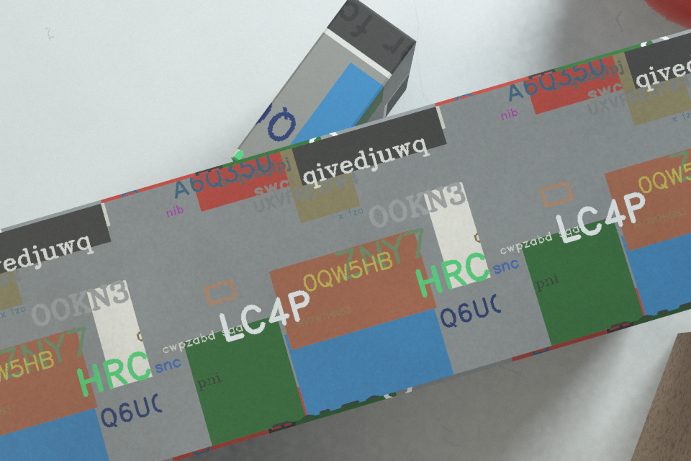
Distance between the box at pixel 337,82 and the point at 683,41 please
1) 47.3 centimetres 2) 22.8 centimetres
2)
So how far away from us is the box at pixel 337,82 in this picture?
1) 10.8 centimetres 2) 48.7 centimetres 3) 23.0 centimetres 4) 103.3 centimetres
2)
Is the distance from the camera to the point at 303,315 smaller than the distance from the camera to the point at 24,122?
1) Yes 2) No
1)
